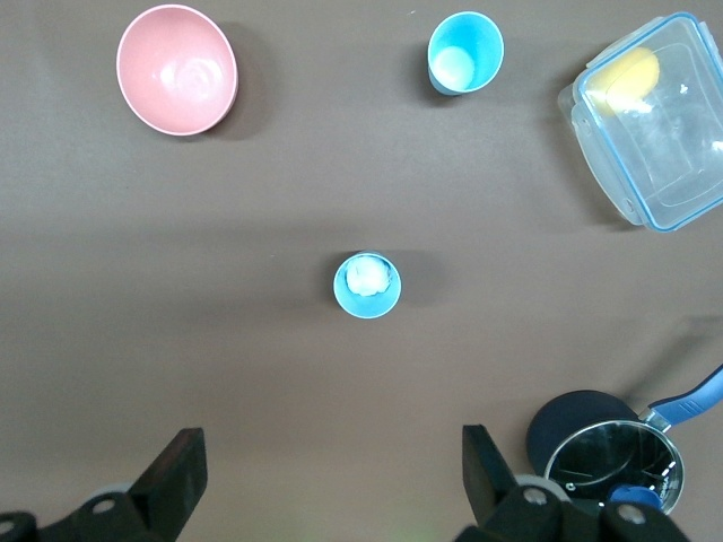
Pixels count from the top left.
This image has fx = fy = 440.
- the paler cup @ (367, 286) left/right of gripper: Right
- TCP to the paler cup @ (367, 286) along tool axis: 39.5 centimeters
